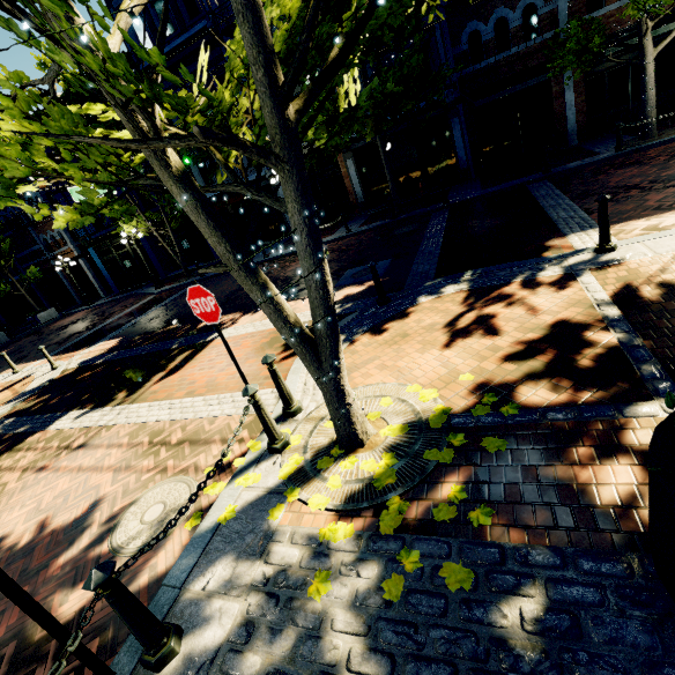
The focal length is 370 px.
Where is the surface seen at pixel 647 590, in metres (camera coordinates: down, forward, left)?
(1.39, 2.09, -1.71)

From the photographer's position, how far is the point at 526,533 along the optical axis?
8.49 feet

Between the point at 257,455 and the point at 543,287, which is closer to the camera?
the point at 257,455

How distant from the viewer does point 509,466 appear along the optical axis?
3.10 m

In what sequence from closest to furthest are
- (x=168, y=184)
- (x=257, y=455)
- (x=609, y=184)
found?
(x=168, y=184) → (x=257, y=455) → (x=609, y=184)

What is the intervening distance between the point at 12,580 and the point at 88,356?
12.2m

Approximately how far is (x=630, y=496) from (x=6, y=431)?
11403 millimetres

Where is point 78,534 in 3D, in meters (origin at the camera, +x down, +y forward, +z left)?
(2.35, 4.35, 3.09)

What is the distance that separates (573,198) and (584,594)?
10042 mm

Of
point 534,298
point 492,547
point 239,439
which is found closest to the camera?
point 492,547

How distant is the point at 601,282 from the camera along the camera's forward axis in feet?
17.0

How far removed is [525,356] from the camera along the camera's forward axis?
14.1 ft

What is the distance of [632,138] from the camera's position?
505 inches

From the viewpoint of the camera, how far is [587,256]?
6005mm

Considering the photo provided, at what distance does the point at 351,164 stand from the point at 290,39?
16306 millimetres

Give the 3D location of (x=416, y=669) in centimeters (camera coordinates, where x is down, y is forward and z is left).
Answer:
(187, 210, -44)

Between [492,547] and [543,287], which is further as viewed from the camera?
[543,287]

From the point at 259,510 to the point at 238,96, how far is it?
4.38 metres

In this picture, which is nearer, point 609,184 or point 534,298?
point 534,298

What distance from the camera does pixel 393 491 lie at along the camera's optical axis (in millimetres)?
3206

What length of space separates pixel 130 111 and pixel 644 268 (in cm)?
626

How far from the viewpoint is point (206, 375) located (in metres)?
7.37

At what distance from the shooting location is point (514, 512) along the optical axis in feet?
8.99
